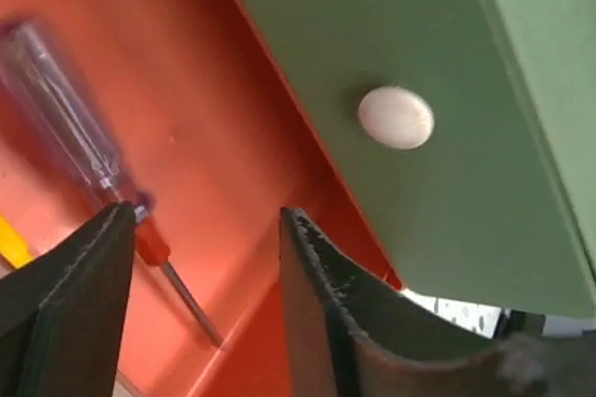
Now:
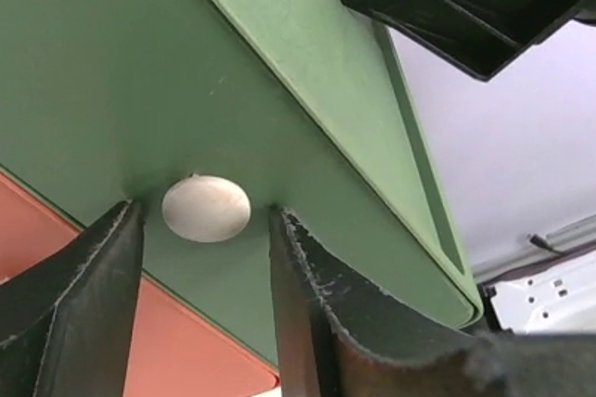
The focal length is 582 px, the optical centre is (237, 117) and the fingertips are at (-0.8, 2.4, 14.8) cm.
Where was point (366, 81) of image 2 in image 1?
out of view
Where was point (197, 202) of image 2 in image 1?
[390, 109]
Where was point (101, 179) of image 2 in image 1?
[322, 61]
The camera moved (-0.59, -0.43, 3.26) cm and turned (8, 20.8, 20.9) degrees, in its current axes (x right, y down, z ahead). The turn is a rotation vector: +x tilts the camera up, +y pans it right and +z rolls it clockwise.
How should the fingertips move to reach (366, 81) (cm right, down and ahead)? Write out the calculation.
Same point in image 1: out of view, so can't triangulate
Depth ≈ 21.5 cm
Right of the camera = (x - centre x) × depth / focal length = (366 - 237) × 21.5 / 582 = 4.8 cm
Down from the camera = (y - centre y) × depth / focal length = (81 - 117) × 21.5 / 582 = -1.3 cm
From the fingertips = (right, down, depth) - fingertips = (4.8, -1.3, 21.5) - (-0.8, 2.4, 14.8) = (5.6, -3.7, 6.7) cm
Would closing now pinch that exact spot? no
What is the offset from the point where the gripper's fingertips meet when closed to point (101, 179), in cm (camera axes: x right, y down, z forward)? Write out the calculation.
Same point in image 1: (322, 61)
Lens distortion: small
Corrected for the turn = (322, 61) rotated by (-8, -20.8, -20.9) degrees = (101, 153)
Parallax in y = 153 - 179 = -26 px
Pixels from centre = 153 - 117 = 36 px
Depth = (focal length × move down - pixels from centre × move ahead) / parallax = (582 × (-0.43) - 36 × 3.26) / (-26) = (-250.26 - 117.36) / (-26) = -367.62 / (-26) = 14.1 cm
Right of the camera = (x - centre x) × depth / focal length = (101 - 237) × 14.1 / 582 = -3.3 cm
Down from the camera = (y - centre y) × depth / focal length = (179 - 117) × 14.1 / 582 = 1.5 cm
From the fingertips = (right, down, depth) - fingertips = (-3.3, 1.5, 14.1) - (-0.8, 2.4, 14.8) = (-2.5, -0.9, -0.7) cm
Would closing now pinch that exact spot? maybe
